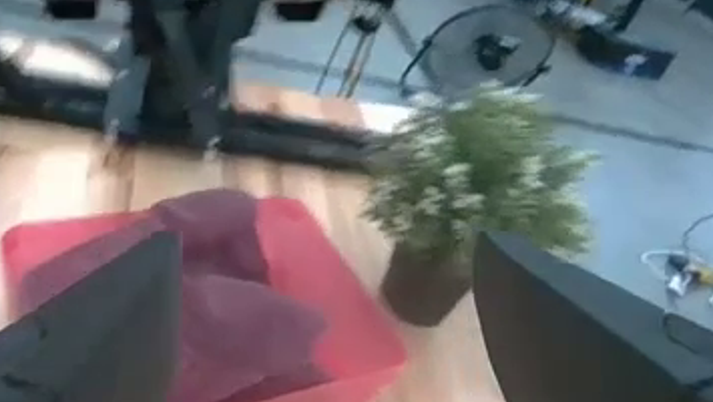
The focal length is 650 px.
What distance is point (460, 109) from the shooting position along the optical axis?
528 millimetres

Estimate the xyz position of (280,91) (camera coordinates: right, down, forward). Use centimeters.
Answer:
(-10.4, -14.7, 85.9)

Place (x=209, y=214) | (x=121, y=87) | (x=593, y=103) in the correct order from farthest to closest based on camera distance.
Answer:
(x=593, y=103) → (x=121, y=87) → (x=209, y=214)

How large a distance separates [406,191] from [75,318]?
1.458 feet

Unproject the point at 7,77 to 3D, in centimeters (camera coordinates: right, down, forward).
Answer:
(-36.3, -12.7, 62.8)

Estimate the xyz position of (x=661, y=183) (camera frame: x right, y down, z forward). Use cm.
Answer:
(145.4, -9.2, 333.1)

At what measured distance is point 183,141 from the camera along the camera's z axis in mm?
697

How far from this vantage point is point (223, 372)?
416mm

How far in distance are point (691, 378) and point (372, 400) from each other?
0.485 meters

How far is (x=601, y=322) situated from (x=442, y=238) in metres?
0.426

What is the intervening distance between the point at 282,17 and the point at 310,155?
323mm

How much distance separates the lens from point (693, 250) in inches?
114.63

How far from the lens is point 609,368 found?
0.076m

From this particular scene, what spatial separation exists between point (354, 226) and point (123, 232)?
0.296m

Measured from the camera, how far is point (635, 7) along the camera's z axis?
15.659 feet

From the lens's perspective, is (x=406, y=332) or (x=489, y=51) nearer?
(x=406, y=332)

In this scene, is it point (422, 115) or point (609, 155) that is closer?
point (422, 115)

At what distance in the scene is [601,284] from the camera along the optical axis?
89 mm

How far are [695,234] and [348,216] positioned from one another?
2747 millimetres

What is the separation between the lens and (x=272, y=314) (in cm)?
43.1

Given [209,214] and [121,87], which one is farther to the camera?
[121,87]

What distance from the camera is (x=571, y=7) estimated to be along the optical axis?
475.5 centimetres

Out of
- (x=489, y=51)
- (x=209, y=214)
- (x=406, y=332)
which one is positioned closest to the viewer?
(x=209, y=214)
